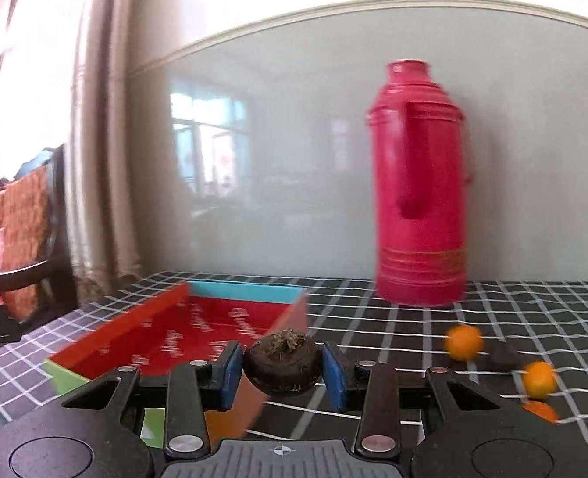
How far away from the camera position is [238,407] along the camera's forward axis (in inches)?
8.10

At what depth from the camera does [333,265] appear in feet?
2.055

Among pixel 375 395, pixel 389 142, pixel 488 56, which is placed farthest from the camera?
pixel 488 56

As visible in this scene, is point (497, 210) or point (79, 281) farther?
point (79, 281)

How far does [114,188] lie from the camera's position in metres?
0.684

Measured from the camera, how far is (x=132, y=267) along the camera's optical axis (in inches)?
28.59

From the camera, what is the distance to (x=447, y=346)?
28.9 cm

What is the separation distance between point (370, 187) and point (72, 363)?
53.0 centimetres

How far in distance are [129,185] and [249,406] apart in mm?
671

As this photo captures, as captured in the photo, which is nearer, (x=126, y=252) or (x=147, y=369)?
(x=147, y=369)

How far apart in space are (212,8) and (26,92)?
1.227 m

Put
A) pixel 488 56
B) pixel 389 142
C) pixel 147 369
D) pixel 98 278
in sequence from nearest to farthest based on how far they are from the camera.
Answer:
pixel 147 369 → pixel 389 142 → pixel 488 56 → pixel 98 278

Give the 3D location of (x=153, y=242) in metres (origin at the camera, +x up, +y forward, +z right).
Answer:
(-0.004, 0.781, -0.356)

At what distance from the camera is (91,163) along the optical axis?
2.121ft

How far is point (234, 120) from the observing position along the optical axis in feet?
2.160

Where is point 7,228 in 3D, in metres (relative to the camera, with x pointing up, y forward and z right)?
(0.069, 0.831, -1.007)

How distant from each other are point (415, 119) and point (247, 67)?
16.06 inches

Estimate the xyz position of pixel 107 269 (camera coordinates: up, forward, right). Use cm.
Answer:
(-6.3, 68.4, -43.9)

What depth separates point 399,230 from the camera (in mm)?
442

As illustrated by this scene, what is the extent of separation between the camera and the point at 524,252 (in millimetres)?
494

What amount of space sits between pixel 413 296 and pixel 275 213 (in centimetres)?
32.7

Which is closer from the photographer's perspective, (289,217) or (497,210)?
(497,210)

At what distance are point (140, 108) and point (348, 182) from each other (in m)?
0.573
